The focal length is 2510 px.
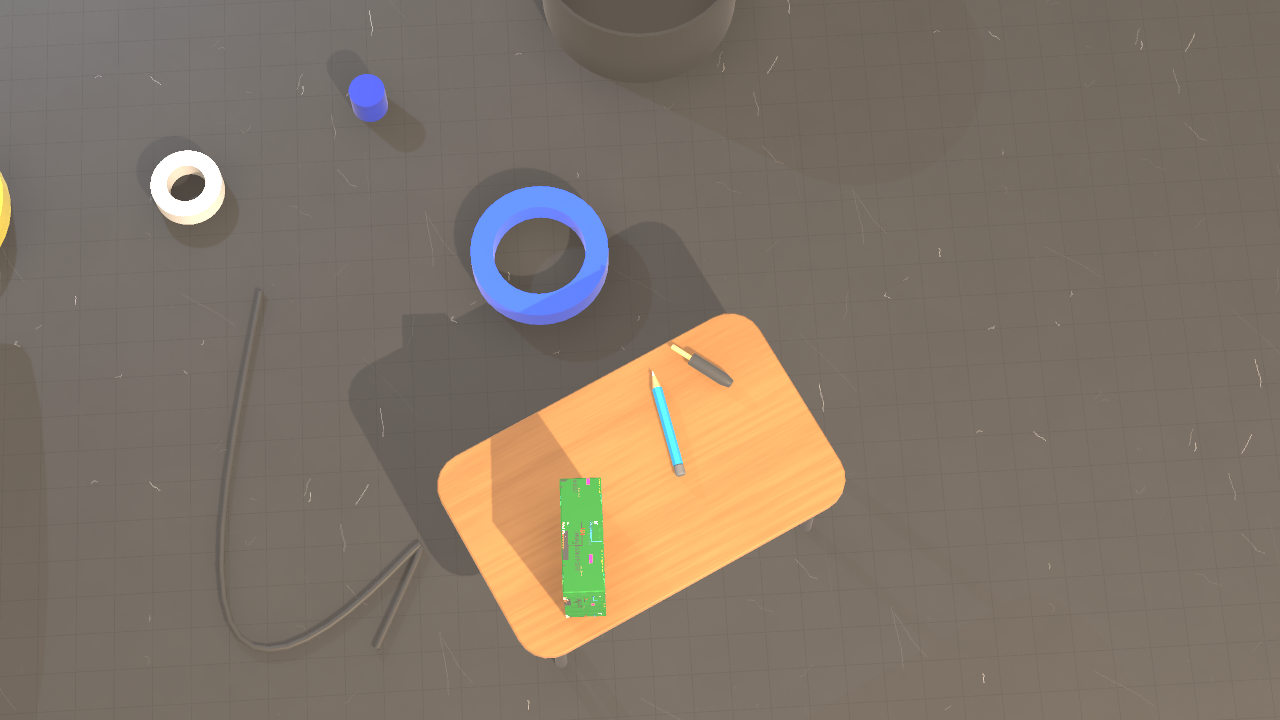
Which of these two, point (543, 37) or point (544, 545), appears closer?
point (544, 545)

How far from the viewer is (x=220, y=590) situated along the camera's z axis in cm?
198.2

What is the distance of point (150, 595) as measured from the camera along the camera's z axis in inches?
78.17

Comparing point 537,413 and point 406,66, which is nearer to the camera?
point 537,413

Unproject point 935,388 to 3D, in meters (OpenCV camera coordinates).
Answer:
(0.240, 0.023, 2.039)

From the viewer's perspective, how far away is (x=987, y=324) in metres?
2.06

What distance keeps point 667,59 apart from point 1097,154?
1.211ft

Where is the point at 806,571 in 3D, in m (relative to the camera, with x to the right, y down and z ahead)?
(0.132, 0.168, 1.992)

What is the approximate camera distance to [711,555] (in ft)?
6.16

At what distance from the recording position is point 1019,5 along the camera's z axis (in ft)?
7.04

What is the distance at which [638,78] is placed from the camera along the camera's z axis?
2115mm

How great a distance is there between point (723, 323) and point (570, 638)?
0.893 ft

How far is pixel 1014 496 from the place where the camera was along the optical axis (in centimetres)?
201.1

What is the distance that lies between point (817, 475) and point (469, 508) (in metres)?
0.26

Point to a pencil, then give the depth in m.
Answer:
(667, 427), 1.901 m

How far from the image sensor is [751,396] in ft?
6.29

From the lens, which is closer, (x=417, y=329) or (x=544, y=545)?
(x=544, y=545)

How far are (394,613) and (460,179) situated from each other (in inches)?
14.68
